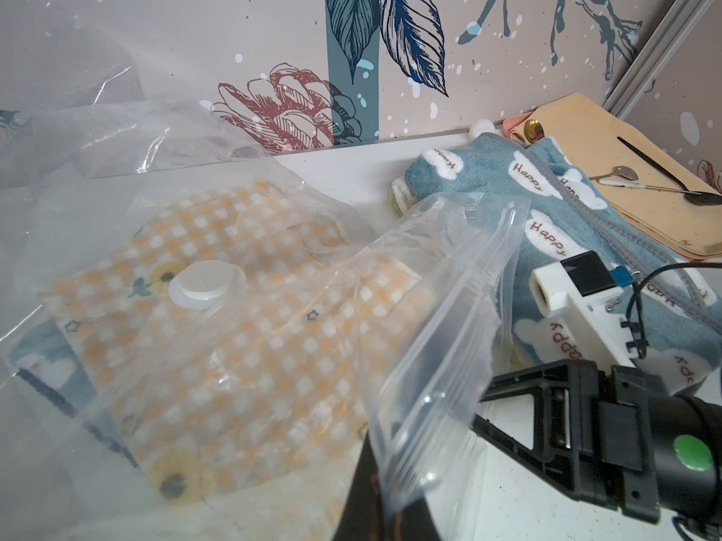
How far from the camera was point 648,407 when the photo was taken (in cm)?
15.7

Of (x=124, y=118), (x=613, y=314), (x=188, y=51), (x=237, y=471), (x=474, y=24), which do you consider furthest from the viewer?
(x=474, y=24)

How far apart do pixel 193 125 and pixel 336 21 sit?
258 mm

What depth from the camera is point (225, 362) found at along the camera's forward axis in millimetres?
276

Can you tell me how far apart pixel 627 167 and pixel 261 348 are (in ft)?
2.250

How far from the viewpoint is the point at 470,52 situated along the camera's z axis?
518 mm

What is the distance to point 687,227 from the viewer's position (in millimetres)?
465

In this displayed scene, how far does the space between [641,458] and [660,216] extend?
20.70 inches

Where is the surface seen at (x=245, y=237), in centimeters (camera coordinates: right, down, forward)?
(-13.1, -3.6, 35.7)

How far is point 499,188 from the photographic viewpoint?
0.360 meters

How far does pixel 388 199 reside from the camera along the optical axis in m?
0.468

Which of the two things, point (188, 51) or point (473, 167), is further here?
point (188, 51)

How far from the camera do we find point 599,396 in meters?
0.160

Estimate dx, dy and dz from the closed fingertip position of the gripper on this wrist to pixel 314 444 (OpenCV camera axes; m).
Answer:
(-0.043, 0.082, 0.154)

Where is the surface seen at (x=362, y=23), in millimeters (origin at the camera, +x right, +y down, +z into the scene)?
(3, -343, 443)

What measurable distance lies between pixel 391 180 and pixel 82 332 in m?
0.409

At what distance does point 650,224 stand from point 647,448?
493 millimetres

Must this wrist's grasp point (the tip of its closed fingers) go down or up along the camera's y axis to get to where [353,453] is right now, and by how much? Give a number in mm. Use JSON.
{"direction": "down", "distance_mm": 91}

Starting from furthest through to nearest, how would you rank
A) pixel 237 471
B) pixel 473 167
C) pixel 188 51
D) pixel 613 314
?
pixel 188 51 → pixel 473 167 → pixel 237 471 → pixel 613 314

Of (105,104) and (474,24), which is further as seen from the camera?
(474,24)

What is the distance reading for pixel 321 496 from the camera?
235 millimetres

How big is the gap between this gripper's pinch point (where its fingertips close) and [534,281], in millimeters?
187

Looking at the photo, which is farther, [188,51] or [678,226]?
[678,226]

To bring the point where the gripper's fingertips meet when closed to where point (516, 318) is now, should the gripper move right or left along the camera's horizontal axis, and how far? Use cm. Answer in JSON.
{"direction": "right", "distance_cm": 14.7}

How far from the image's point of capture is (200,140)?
49.0 centimetres

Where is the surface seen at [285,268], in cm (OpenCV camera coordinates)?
(-8.1, -0.3, 33.6)

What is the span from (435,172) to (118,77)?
16.97 inches
